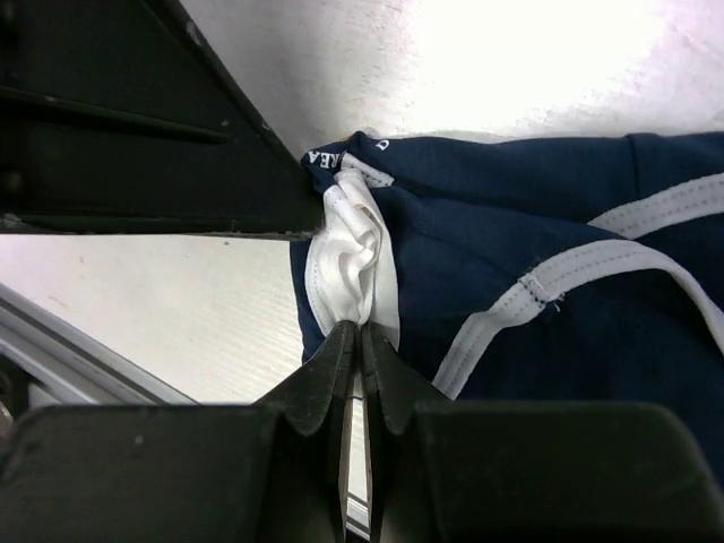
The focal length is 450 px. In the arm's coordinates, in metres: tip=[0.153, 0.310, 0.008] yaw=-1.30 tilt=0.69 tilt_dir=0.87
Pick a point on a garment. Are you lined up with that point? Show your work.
Garment: pixel (559, 263)
Spot straight below the gripper: (357, 320)
Gap right in the image ≈ 0.060 m
Gap up in the image ≈ 0.031 m
Image right, in the arm's axes = (cos(yaw), sin(yaw)) = (cos(-1.30), sin(-1.30)) = (0.267, -0.964)
Image up, in the arm's axes = (-sin(yaw), cos(yaw)) = (0.964, 0.267)
Move = gap right × image right + gap up × image up = 0.060 × (0.267, -0.964) + 0.031 × (0.964, 0.267) = (0.046, -0.050) m
New position = tip + move = (0.153, 0.310) + (0.046, -0.050) = (0.199, 0.260) m
Distance to move = √(0.046² + (-0.050)²) = 0.068 m
Lined up (within 0.02 m)? 0.068 ≥ 0.02, so no
